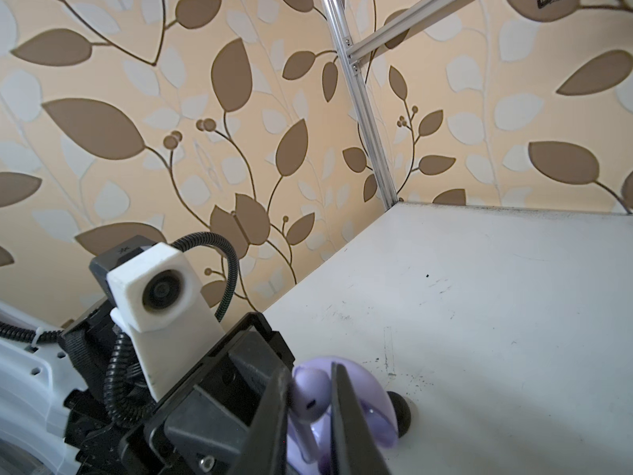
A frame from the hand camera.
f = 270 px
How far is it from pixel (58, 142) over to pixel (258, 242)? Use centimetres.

42.4 cm

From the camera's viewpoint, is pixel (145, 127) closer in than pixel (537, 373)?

No

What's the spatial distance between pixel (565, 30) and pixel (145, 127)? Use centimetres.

74.6 cm

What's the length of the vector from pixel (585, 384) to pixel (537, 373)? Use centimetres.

3.9 cm

